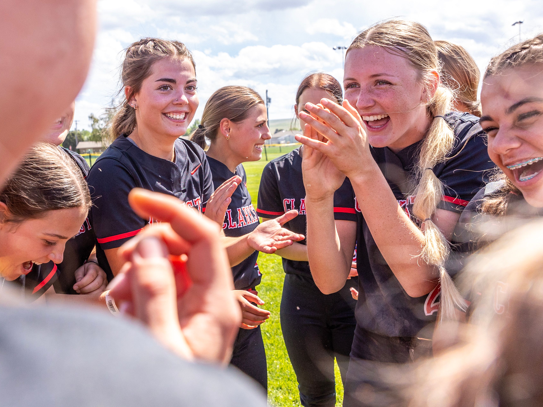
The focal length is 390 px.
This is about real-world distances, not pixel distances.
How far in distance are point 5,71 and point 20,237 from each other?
1.92 meters

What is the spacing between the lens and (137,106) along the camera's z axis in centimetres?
289

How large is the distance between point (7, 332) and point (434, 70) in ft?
8.35

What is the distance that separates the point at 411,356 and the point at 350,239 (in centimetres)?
74

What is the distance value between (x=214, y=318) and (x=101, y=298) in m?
1.88

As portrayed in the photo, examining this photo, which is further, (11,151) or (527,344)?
(527,344)

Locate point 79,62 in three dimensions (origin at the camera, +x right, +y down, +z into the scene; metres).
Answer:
(-0.24, -0.17, 0.48)

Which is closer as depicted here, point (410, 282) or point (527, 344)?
point (527, 344)

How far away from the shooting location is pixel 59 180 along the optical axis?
7.04 ft

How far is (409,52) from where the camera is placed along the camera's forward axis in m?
2.29

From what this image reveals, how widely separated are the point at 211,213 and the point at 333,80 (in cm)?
212

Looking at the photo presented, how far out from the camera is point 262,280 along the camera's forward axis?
7713 mm

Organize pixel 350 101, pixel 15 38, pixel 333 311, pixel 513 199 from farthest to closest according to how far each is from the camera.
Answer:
1. pixel 333 311
2. pixel 350 101
3. pixel 513 199
4. pixel 15 38

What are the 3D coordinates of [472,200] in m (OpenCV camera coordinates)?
(1.02, -0.02, 2.01)

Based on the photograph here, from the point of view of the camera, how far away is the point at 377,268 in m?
2.23

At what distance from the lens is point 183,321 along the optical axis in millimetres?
581

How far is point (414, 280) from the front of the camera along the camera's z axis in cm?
202

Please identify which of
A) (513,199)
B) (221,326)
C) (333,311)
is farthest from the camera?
(333,311)

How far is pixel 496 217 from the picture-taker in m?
1.85

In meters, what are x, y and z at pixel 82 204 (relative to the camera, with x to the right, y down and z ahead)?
(-1.07, 0.00, 2.18)

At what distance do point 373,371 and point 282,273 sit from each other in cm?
601

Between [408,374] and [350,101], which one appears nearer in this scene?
[408,374]

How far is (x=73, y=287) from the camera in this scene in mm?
2307
